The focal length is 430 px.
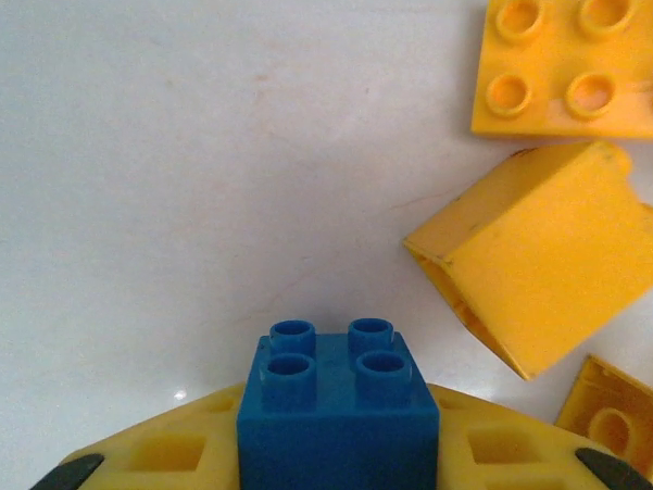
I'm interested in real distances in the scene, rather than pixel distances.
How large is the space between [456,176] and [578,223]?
0.115 feet

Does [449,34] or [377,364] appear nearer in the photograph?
[377,364]

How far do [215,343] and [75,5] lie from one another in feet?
0.29

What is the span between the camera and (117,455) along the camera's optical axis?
63 millimetres

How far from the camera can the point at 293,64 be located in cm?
10.3

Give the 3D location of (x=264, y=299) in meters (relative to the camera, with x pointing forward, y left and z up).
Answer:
(0.111, 0.016, -0.014)

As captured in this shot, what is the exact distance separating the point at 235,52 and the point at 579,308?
0.10 meters

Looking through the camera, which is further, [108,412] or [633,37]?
[108,412]

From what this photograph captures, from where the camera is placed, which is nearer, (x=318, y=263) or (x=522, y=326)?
(x=522, y=326)

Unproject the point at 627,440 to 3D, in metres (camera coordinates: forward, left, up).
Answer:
(0.102, -0.073, -0.048)

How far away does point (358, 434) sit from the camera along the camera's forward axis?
0.06m

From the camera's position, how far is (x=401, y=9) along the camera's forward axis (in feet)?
0.34

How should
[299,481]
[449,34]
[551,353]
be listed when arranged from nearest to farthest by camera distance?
[299,481] < [551,353] < [449,34]

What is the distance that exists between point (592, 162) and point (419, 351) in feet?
0.21

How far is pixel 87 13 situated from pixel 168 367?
8.8 centimetres

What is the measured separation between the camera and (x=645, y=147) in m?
0.11

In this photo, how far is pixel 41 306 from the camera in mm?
108

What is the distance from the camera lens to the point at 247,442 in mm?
66

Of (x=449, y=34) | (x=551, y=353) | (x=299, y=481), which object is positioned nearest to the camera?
(x=299, y=481)

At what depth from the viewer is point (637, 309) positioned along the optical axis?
0.388 ft

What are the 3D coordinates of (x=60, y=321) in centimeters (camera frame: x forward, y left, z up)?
(10.9, 6.8, -1.9)

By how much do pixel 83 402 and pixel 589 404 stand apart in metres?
0.14

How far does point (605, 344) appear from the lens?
119mm
